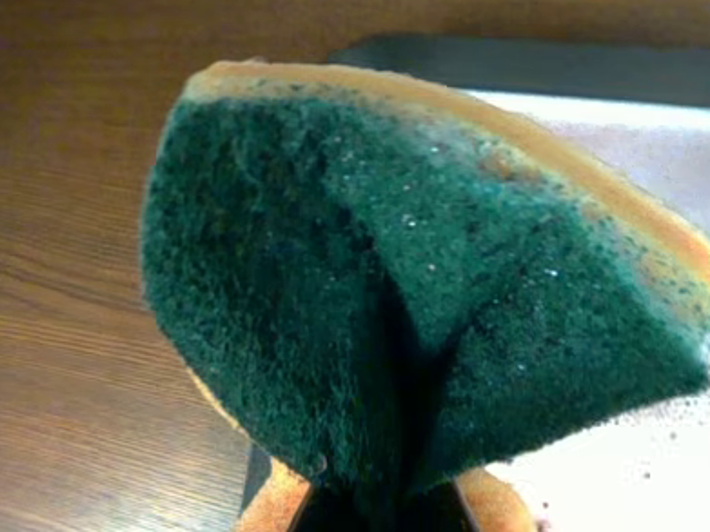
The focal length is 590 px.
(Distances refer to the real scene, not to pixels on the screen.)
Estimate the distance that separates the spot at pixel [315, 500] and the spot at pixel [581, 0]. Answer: About 23.1 cm
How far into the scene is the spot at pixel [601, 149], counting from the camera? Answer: About 21.7 cm
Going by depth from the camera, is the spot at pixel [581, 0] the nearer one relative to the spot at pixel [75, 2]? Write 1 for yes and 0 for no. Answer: 1
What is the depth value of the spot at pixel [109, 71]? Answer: About 31.6 cm
